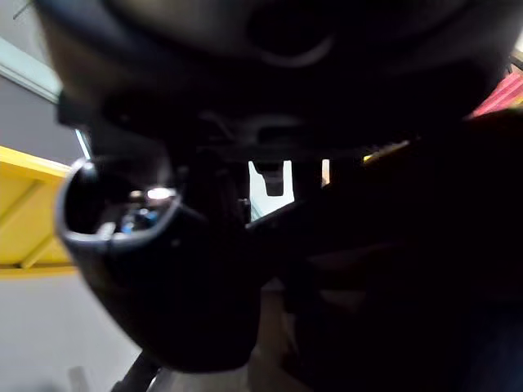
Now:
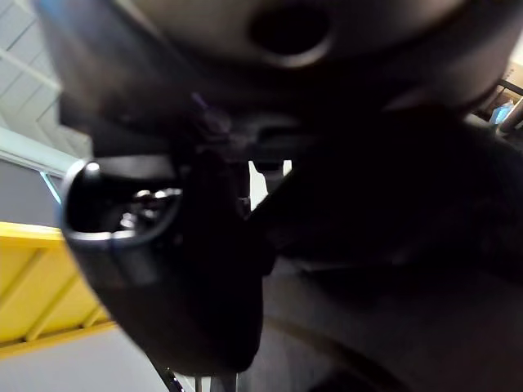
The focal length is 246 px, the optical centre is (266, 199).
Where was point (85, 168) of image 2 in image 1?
on the gripper
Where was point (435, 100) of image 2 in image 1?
moved
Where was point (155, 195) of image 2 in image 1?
moved
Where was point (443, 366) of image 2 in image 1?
out of view
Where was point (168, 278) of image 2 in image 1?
on the gripper
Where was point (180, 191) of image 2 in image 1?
on the gripper
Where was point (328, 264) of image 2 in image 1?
on the gripper
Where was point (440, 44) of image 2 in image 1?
on the gripper
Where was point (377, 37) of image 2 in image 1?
on the gripper
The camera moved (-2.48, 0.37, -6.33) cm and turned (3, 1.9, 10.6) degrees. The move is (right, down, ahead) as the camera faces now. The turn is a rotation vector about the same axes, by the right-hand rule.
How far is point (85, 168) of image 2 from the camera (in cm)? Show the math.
Match in image 1: it moves with the camera, so can't triangulate
Depth by eye ≈ 4.8 cm
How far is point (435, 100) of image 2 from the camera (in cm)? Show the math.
Match in image 1: it moved, so can't triangulate
Depth by eye ≈ 4.6 cm
